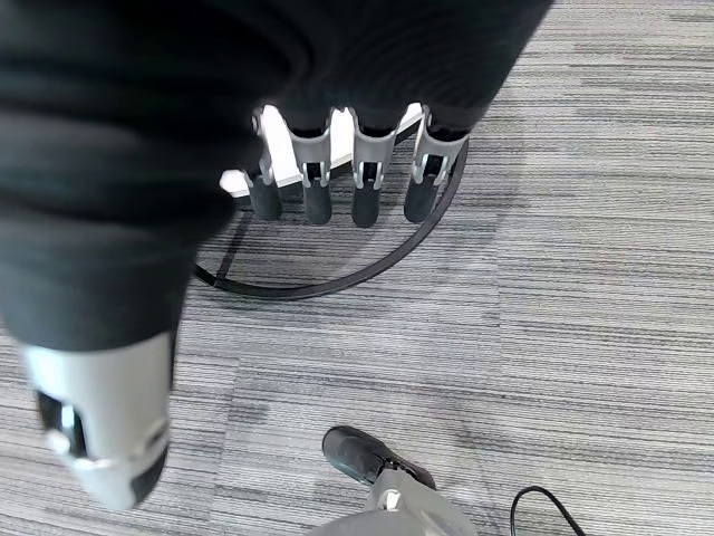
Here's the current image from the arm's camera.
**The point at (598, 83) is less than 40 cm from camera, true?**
No.

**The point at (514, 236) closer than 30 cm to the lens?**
No.

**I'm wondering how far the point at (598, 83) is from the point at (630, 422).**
The distance is about 60.7 cm.

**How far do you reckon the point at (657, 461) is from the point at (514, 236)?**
Close to 39.5 cm.

